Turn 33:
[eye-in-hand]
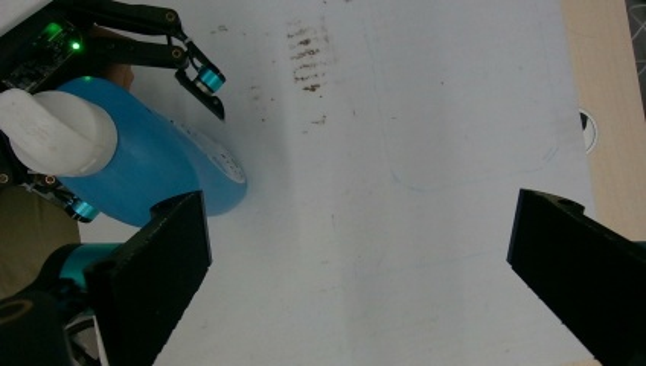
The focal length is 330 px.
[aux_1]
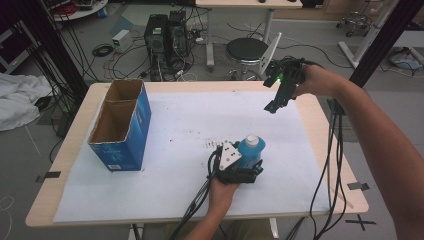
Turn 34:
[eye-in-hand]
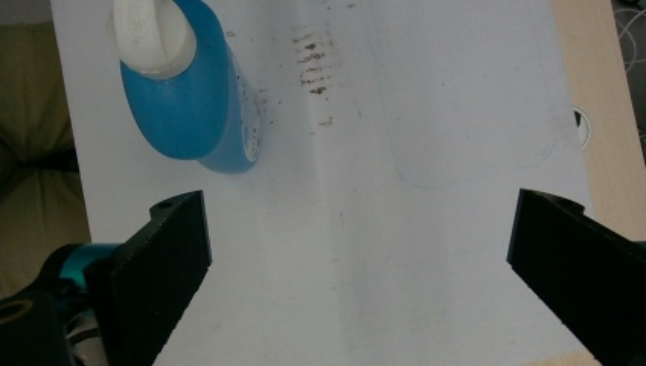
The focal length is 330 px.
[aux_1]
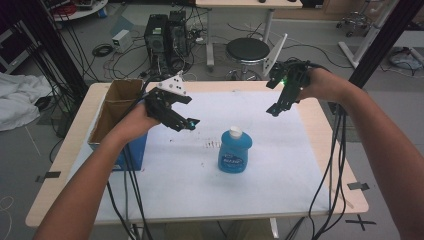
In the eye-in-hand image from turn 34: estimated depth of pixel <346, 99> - 33.4 centimeters.
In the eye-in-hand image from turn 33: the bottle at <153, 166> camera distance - 15.4 centimeters.
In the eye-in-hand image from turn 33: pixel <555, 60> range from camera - 33.5 centimeters.
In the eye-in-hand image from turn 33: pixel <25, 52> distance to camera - 17.8 centimeters.
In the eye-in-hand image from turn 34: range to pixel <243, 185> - 32.4 centimeters.
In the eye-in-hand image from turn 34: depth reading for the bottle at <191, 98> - 15.9 centimeters.
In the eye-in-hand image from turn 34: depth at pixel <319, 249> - 32.7 centimeters.
